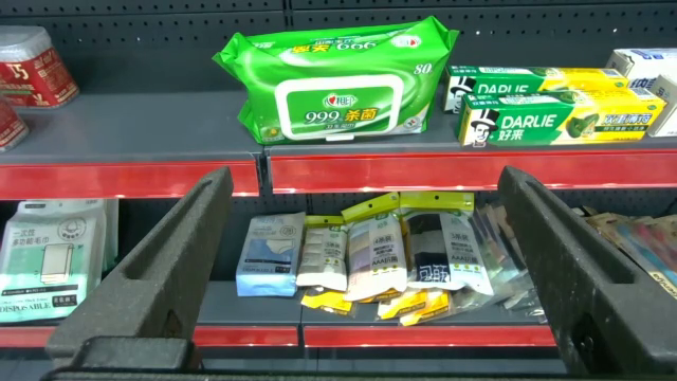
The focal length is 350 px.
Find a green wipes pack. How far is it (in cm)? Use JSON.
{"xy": [340, 83], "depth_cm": 29.3}
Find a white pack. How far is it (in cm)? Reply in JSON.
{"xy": [323, 254], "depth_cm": 71.5}
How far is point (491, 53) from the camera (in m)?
0.53
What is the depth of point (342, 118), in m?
0.32
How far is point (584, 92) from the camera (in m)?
0.35
